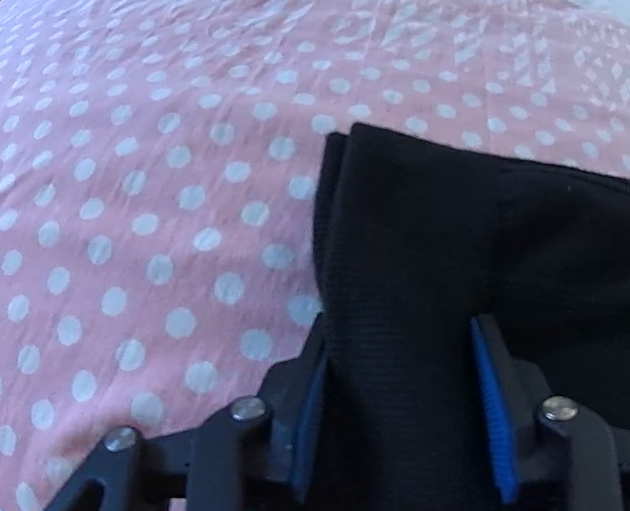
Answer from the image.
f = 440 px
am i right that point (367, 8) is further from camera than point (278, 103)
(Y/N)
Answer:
Y
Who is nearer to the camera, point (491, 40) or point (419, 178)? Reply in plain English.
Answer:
Point (419, 178) is closer.
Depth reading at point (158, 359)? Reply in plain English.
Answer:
Somewhere near 12.4 centimetres.
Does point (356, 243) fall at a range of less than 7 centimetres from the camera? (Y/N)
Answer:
N
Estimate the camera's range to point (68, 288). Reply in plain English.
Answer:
It's 13.3 centimetres away.
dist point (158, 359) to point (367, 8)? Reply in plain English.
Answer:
Around 21.6 centimetres.
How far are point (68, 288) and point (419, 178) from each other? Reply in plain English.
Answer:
Close to 12.3 centimetres.
